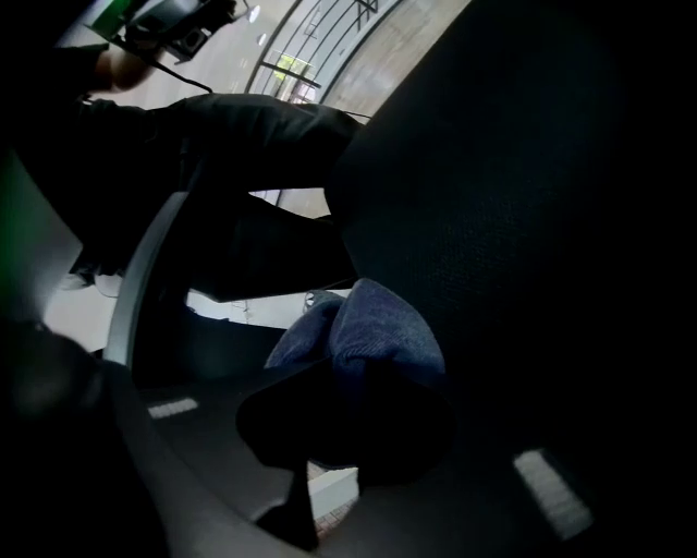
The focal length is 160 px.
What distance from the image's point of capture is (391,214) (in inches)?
5.59

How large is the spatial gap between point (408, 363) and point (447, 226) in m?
0.10

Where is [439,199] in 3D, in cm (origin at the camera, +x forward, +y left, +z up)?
(10.7, -6.5, 5.8)

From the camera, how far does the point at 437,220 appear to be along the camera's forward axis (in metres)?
0.11

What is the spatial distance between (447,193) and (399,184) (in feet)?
0.15

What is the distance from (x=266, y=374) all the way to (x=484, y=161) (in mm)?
178

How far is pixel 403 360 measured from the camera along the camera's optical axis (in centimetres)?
9.1

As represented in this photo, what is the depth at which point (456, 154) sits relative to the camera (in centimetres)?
9.2

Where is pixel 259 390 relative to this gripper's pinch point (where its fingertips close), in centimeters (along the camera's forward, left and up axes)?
(-5.4, 2.9, 0.9)

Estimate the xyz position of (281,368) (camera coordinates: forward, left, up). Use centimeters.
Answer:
(7.4, 3.5, -4.6)

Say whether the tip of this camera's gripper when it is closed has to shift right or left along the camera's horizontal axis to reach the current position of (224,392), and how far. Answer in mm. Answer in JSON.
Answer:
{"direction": "left", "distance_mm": 43}

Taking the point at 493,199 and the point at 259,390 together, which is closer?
the point at 259,390

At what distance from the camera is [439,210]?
0.11 m

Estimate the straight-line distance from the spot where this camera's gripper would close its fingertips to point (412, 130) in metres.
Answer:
0.20

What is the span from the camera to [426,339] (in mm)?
100

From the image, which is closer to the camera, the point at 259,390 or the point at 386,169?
the point at 259,390

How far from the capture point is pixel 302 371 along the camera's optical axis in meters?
0.07

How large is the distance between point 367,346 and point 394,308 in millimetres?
31

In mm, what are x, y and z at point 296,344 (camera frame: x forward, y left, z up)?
(101, 36, -44)

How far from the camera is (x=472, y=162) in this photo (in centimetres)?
8.5

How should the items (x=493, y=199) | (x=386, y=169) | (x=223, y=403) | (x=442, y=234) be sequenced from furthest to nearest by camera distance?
(x=386, y=169) > (x=442, y=234) > (x=493, y=199) > (x=223, y=403)

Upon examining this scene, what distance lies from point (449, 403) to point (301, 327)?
0.10 m

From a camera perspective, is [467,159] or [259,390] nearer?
[259,390]

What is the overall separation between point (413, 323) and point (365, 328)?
3.2 centimetres

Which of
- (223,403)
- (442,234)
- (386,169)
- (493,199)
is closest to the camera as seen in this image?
(223,403)

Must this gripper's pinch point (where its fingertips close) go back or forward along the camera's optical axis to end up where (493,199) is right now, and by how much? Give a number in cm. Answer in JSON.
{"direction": "back", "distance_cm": 2.9}

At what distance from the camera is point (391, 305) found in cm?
10.8
